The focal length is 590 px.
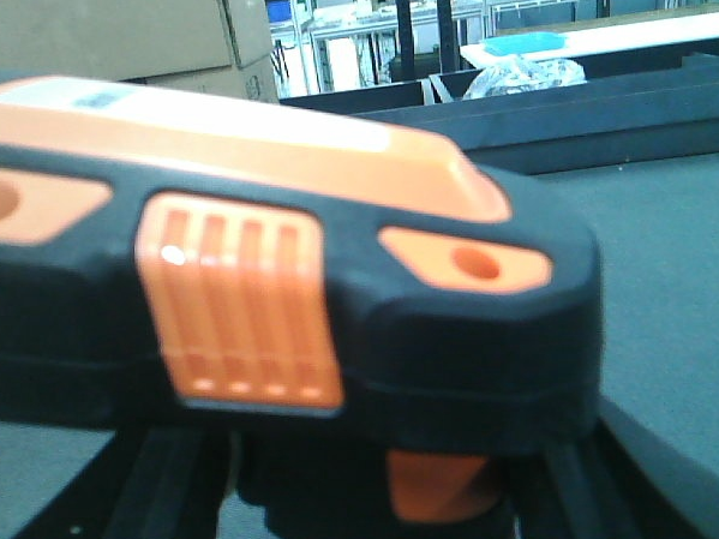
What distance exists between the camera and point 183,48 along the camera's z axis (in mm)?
687

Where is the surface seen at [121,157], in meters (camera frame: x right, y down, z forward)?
(-0.028, -0.013, 0.069)

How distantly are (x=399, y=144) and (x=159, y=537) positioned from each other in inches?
2.40

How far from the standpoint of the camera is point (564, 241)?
7.1 cm

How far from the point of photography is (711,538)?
6.3 cm

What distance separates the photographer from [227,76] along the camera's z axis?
709 mm

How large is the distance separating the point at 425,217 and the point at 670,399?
32.0 centimetres

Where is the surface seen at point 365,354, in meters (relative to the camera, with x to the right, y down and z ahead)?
(0.001, 0.009, 0.063)

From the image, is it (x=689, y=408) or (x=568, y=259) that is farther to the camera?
(x=689, y=408)

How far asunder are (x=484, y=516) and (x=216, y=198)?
6.8 centimetres

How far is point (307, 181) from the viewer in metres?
0.07

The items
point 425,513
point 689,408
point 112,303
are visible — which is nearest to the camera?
point 112,303

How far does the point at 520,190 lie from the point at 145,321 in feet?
0.17

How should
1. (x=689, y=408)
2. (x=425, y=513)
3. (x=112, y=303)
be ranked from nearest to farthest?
(x=112, y=303) < (x=425, y=513) < (x=689, y=408)

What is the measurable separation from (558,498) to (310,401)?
0.123ft

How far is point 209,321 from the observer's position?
0.211 ft

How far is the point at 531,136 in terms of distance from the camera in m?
0.68

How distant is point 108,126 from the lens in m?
0.07

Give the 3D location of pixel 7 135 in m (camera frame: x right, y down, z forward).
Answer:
(-0.042, -0.016, 0.071)

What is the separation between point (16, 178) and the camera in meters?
0.07

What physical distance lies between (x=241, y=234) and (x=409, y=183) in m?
0.02

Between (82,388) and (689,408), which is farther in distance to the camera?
(689,408)

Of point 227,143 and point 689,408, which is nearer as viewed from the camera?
point 227,143
